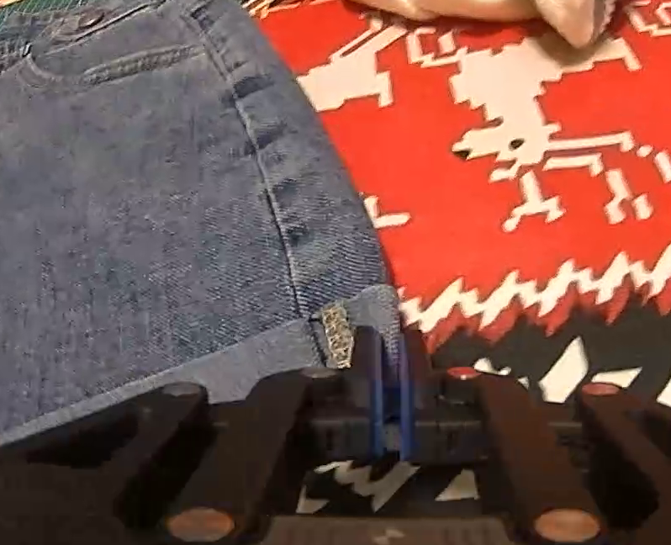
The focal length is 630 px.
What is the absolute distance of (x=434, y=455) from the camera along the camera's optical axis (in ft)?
0.334

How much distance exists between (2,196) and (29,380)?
101 millimetres

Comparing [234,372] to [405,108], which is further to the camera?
[405,108]

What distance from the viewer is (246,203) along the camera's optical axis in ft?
0.740

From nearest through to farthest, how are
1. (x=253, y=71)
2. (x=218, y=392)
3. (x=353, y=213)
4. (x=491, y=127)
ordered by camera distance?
(x=218, y=392), (x=353, y=213), (x=491, y=127), (x=253, y=71)

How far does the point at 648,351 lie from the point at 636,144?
91 millimetres

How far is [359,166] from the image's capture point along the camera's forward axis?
9.59 inches

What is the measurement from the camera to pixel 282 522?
2.42 inches

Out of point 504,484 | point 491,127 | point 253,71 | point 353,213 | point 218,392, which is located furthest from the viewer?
point 253,71

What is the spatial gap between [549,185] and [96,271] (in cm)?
17.1

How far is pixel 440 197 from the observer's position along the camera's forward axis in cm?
22.6

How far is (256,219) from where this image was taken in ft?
0.723

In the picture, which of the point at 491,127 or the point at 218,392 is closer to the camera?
the point at 218,392

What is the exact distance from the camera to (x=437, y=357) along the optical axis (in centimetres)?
18.9

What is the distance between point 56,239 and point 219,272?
0.079 meters

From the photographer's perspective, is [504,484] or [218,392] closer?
[504,484]

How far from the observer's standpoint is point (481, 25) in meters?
0.284

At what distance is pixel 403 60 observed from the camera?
28.0 cm

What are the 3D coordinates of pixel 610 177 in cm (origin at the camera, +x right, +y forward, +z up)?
(10.1, 21.2, 3.3)

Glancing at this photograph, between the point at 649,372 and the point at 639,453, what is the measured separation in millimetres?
113

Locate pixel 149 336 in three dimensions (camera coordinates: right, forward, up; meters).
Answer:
(-0.063, 0.205, -0.023)

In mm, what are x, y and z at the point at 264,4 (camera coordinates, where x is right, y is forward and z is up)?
(-44, 342, 156)

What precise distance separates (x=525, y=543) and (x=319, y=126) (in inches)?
8.22
